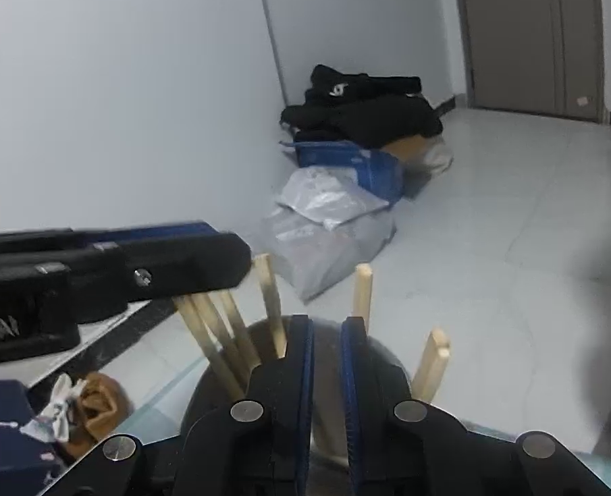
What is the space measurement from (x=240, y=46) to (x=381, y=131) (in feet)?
1.68

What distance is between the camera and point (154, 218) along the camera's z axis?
1095mm

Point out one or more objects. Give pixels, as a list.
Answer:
- holder (396, 370)
- chopsticks (219, 332)

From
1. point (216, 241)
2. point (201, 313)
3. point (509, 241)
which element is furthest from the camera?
point (509, 241)

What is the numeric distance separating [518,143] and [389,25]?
0.83 m

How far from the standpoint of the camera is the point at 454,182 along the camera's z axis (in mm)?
1545

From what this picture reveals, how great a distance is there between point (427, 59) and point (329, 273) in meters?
1.53

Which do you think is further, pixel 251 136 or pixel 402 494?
pixel 251 136

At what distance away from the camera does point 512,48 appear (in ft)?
6.45

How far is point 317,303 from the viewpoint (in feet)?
3.62

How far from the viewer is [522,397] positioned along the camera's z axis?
0.71 m

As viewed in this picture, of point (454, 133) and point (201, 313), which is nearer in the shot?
point (201, 313)

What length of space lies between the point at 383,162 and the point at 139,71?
0.80m

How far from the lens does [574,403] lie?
0.65 meters

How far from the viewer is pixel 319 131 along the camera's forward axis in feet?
4.10

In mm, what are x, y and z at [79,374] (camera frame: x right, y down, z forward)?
(-619, 354, 983)

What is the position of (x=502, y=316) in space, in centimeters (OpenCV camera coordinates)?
(47.1, 17.1, 91.4)

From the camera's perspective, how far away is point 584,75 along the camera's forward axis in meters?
1.75
